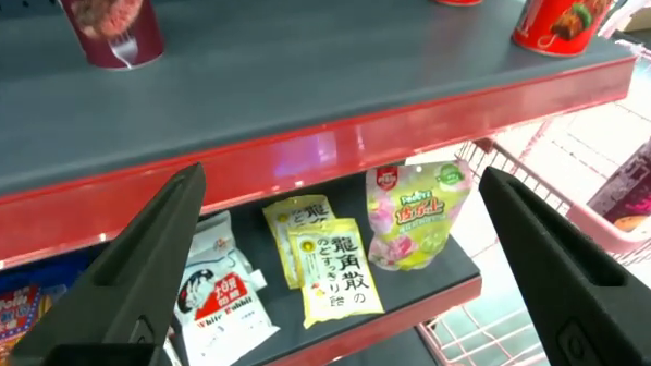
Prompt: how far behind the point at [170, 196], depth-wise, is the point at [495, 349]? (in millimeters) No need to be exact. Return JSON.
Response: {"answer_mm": 924}

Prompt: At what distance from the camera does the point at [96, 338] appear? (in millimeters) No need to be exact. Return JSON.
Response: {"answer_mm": 65}

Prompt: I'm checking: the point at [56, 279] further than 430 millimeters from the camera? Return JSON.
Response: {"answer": true}

